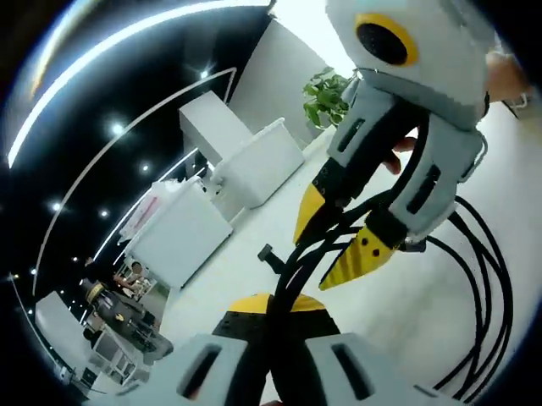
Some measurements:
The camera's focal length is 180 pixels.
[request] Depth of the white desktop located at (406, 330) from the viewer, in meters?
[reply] 0.077 m.
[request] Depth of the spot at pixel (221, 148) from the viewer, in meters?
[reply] 2.667 m.
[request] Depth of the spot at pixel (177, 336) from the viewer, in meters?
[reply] 0.285 m.
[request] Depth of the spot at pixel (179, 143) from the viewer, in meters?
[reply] 3.869 m.
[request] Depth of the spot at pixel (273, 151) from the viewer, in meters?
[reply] 0.738 m.
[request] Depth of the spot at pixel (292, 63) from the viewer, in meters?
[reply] 2.167 m.
